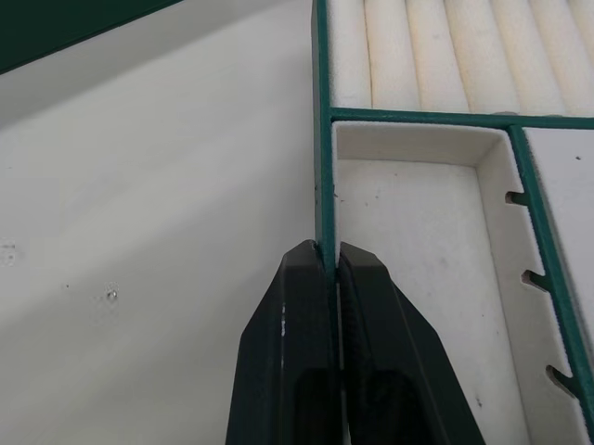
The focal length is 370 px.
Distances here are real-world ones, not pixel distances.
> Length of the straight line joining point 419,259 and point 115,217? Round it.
10 cm
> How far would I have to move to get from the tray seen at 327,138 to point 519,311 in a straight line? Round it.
7 cm
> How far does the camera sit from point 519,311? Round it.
10 cm
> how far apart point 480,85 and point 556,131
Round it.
3 cm
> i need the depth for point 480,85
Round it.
12 cm
